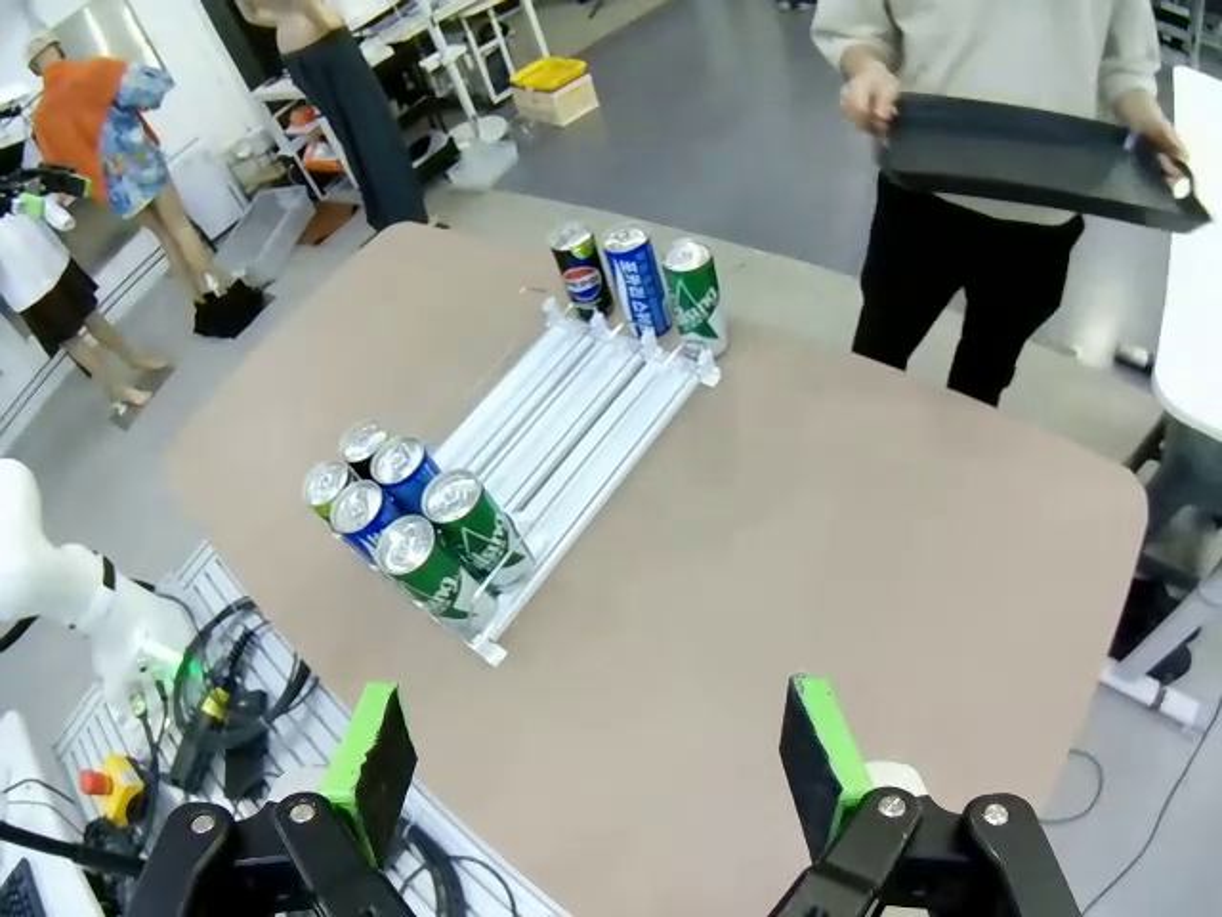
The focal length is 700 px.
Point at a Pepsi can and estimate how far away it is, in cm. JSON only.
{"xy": [575, 247], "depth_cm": 74.9}
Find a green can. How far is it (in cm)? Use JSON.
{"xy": [690, 268], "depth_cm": 65.2}
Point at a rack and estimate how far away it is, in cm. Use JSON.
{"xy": [587, 400], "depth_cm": 75.4}
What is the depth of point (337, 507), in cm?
57.0
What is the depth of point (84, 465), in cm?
266.1
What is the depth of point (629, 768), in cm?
52.6
